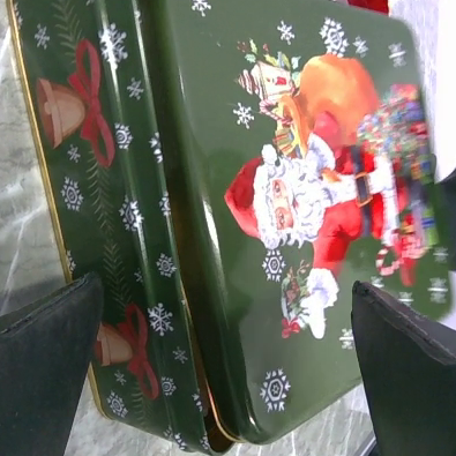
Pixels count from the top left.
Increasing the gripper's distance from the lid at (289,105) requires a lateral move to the left.
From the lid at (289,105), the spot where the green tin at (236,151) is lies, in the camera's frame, 2.0 cm to the left, 2.2 cm down and 2.4 cm back.
